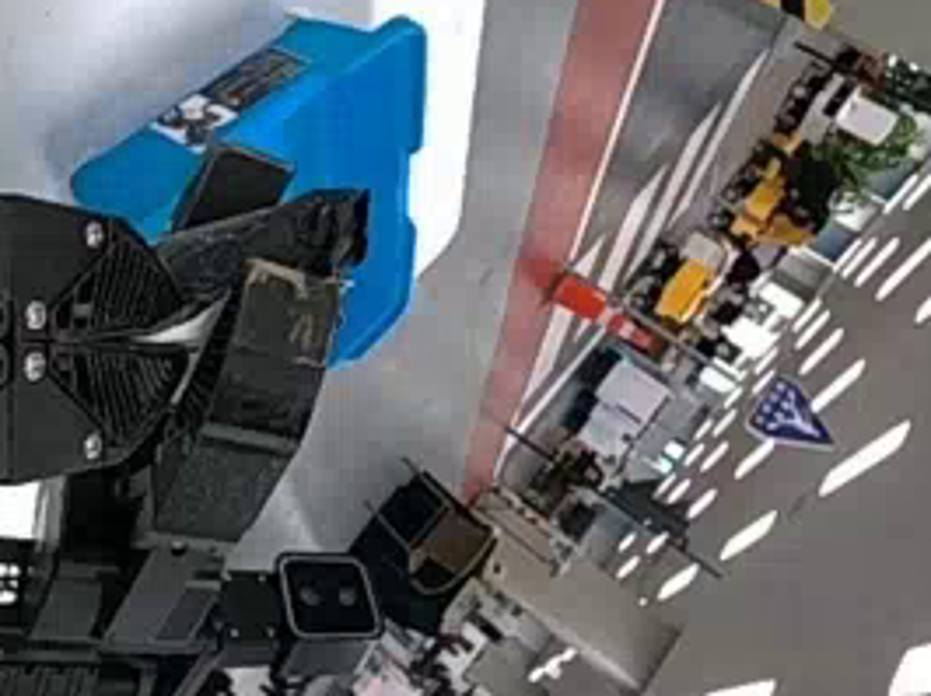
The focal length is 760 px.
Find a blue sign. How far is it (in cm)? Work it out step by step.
Location: (785, 421)
Edges: (761, 401), (830, 435)
Apparent span = sqrt((830 - 761)^2 + (435 - 401)^2) = 77 px
Actual span: about 44.1 cm
Depth = focal length * actual span / apparent span = 760 * 44.1 / 77 = 435.3 cm
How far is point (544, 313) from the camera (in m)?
5.36
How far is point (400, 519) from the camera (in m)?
4.55
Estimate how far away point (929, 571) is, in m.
3.91
